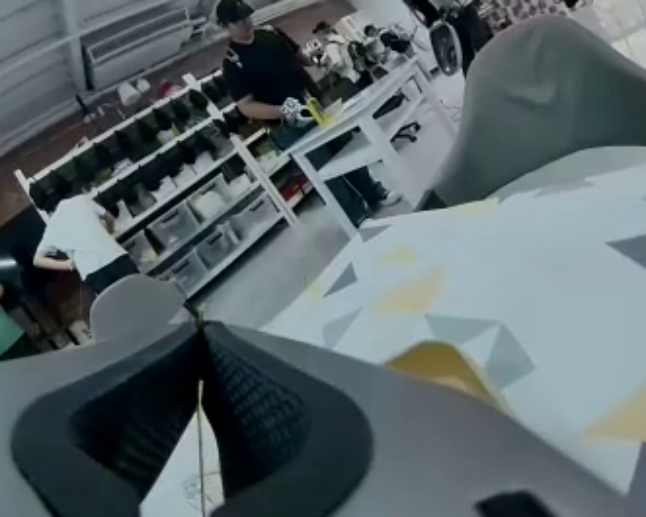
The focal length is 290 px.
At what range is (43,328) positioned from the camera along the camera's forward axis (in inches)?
78.34

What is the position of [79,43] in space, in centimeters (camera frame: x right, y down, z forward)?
(-203.6, -184.7, 150.6)

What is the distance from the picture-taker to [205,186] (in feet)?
8.388

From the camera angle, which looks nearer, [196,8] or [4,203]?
[4,203]

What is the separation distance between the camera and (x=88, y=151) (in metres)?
1.924

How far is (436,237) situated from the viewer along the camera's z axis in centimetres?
43.3

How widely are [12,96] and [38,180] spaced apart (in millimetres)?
1136

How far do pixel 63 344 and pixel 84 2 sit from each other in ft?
10.692

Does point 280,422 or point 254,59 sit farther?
point 254,59

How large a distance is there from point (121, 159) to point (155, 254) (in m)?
0.974

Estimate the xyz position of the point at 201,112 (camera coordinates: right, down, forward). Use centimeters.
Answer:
(-116.4, -147.3, 255.7)

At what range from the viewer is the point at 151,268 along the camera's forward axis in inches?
91.55

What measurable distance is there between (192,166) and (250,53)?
143.1cm

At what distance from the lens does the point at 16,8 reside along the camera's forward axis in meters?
0.812

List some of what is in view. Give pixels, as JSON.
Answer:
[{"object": "handle", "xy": [203, 455]}]

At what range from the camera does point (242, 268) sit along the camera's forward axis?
2797 mm

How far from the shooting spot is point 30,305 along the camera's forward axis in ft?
6.274

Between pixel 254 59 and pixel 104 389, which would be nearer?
pixel 104 389
